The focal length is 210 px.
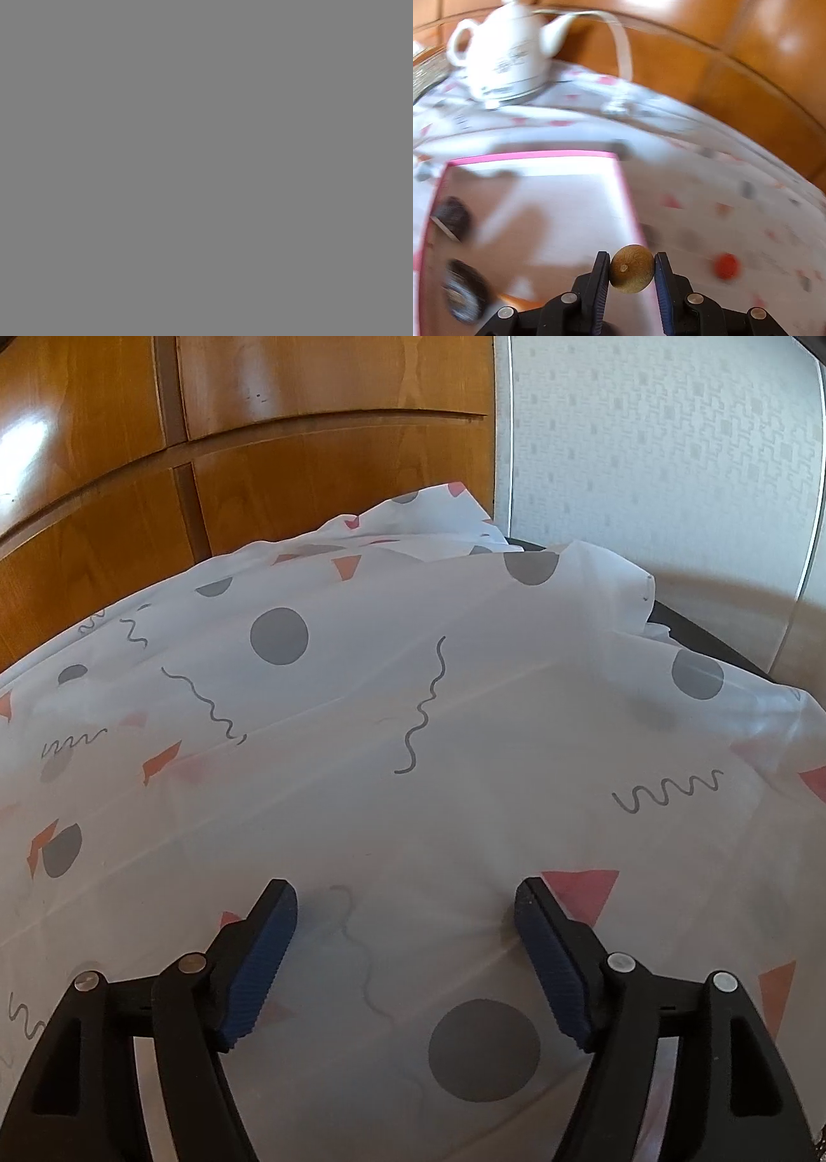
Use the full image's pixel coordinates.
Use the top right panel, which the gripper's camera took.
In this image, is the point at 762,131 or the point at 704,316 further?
the point at 762,131

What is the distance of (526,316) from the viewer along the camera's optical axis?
0.189 ft

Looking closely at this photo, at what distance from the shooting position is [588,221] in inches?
7.64

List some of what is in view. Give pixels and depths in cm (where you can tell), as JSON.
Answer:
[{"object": "white teapot", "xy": [509, 53], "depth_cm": 24.9}, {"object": "pink-edged tray", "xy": [586, 212], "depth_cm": 20.1}, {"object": "small brown round fruit", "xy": [631, 269], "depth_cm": 9.9}, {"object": "woven mat", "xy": [416, 77]}, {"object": "red round fruit", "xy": [726, 266], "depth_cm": 18.1}, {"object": "white cord", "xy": [622, 49]}]

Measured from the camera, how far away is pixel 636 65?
1.236 feet

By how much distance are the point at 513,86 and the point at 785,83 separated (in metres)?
0.49

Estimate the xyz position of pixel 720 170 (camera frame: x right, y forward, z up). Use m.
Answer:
(0.156, 0.301, 0.000)

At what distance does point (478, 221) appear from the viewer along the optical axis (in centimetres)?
16.3

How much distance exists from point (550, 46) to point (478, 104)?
15.4 centimetres

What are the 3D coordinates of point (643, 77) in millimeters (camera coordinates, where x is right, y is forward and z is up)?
(44, 391, 181)

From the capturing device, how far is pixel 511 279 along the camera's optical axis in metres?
0.14

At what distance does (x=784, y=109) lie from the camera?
33.2 centimetres

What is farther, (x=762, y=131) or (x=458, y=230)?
(x=762, y=131)

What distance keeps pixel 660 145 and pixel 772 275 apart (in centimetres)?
24.6

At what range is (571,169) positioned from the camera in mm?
225

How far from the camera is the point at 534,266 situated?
0.496 ft
